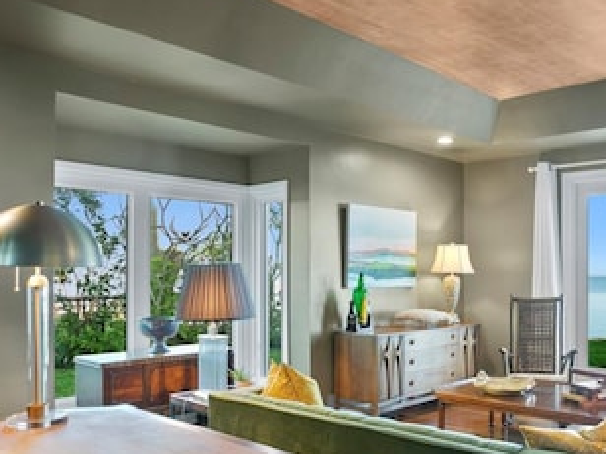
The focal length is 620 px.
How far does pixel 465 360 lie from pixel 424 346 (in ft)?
2.47

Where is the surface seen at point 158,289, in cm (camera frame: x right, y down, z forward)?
(-122, 56, 562)

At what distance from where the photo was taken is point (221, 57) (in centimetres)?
395

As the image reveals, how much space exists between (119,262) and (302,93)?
216 cm

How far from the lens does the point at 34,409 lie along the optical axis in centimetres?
224

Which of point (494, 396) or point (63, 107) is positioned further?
point (63, 107)

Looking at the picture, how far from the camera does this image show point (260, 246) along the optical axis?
6244 mm

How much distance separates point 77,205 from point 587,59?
4163mm

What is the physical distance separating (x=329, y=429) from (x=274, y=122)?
3198 millimetres

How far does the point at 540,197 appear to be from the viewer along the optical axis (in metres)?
6.21

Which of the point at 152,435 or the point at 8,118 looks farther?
the point at 8,118

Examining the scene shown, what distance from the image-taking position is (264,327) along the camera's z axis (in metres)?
6.19

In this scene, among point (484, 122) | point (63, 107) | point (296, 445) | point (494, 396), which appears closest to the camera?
point (296, 445)

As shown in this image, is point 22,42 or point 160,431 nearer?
point 160,431

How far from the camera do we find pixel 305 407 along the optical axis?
284cm

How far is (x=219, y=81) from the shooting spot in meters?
4.41

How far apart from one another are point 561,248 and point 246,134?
342 cm

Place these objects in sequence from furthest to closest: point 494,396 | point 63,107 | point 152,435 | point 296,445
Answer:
1. point 63,107
2. point 494,396
3. point 296,445
4. point 152,435

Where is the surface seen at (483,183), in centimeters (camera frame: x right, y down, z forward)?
(207, -49, 693)

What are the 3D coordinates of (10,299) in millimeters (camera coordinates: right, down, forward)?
(-1615, 424, 3778)

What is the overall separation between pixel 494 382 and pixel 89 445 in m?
2.84

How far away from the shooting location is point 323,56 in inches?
174

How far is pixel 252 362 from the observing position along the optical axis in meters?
6.20
